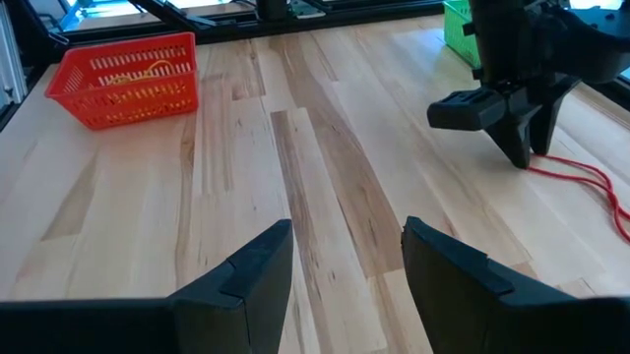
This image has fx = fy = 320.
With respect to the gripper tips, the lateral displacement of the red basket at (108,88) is 9.3 in to the left.
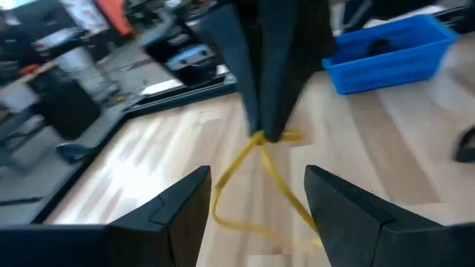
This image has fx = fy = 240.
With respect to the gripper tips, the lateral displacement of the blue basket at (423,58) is 9.0 in to the right.
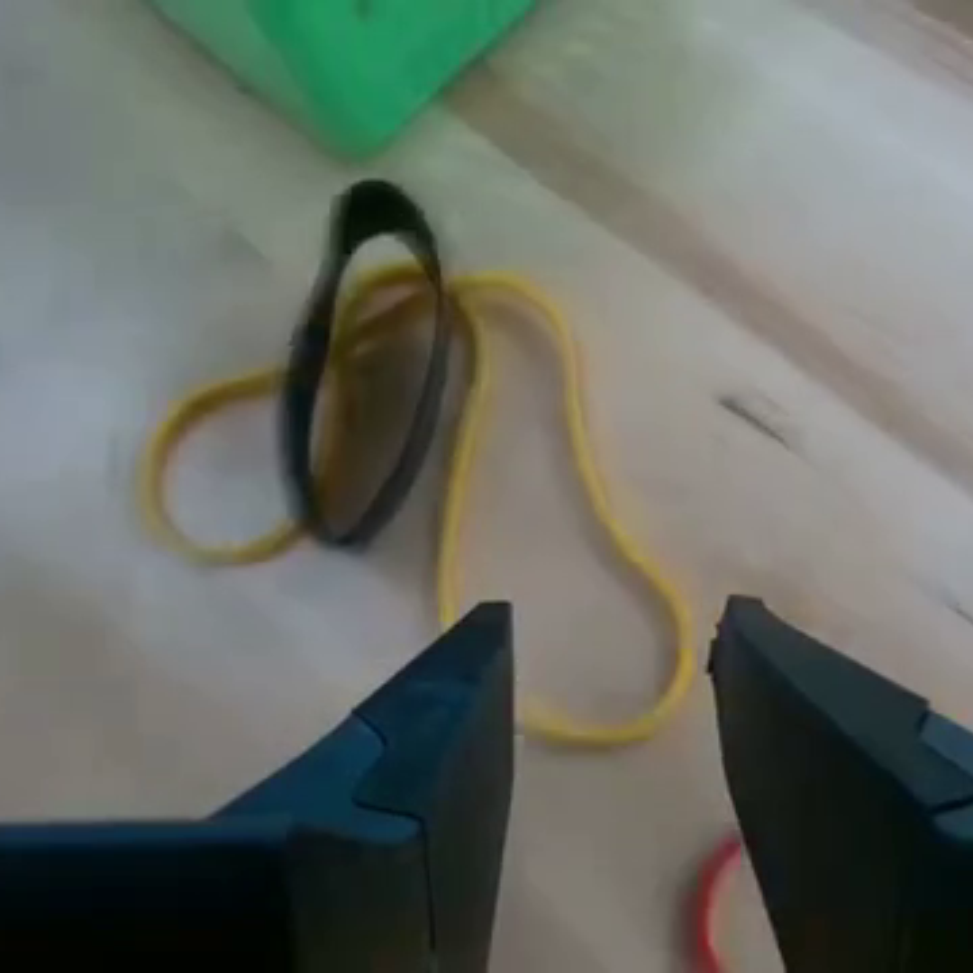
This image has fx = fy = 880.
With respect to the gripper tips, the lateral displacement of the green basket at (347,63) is 1.6 in to the left.
